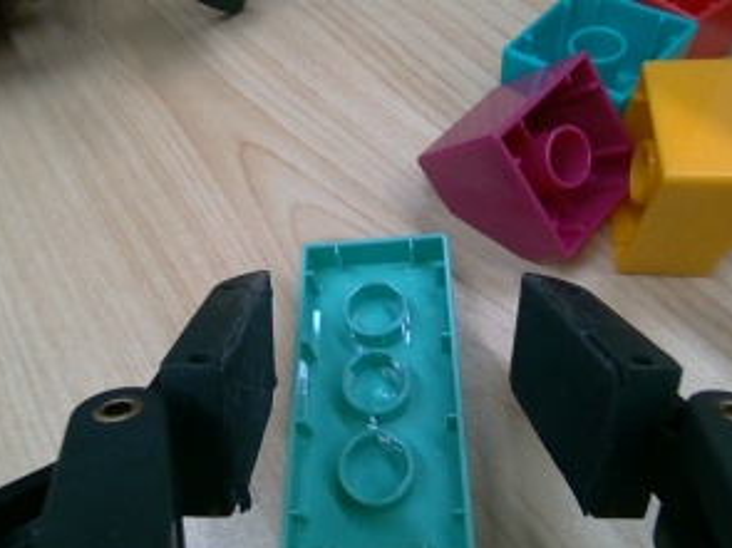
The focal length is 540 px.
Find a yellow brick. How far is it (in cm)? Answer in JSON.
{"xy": [700, 169], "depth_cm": 9.2}
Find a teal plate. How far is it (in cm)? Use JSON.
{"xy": [378, 402], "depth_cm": 10.6}
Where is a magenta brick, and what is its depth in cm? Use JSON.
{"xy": [539, 169], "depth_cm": 11.2}
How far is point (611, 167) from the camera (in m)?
0.122
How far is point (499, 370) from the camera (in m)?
0.113
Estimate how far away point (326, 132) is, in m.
0.157
